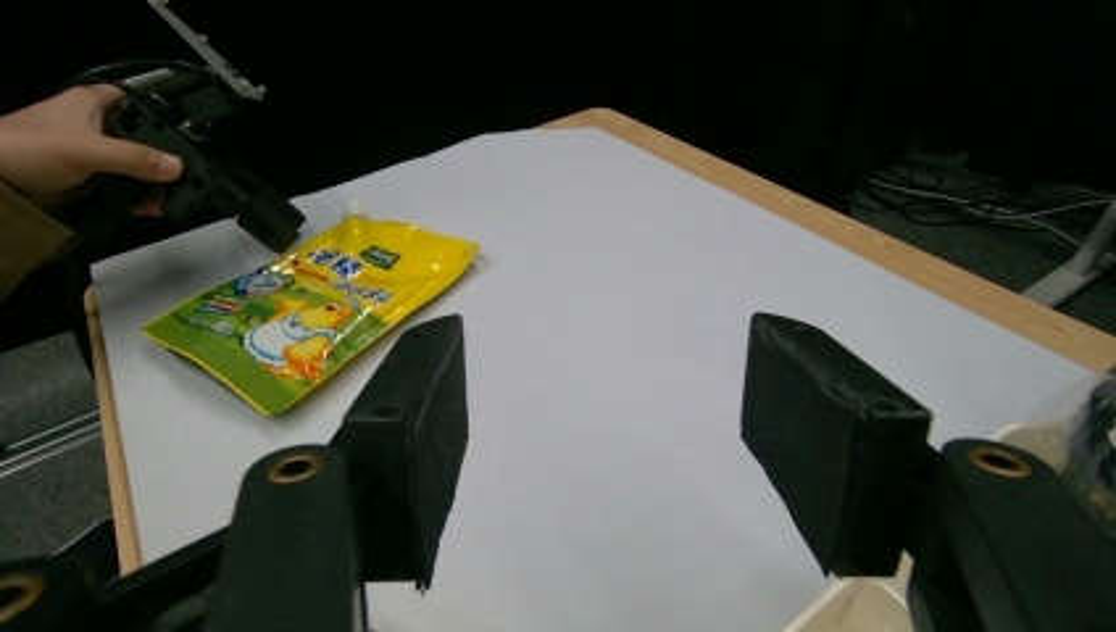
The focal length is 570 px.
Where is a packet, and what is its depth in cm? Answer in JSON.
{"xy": [272, 330], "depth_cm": 38.2}
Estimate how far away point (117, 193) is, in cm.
39.2
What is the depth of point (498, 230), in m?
0.50
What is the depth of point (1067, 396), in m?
0.25
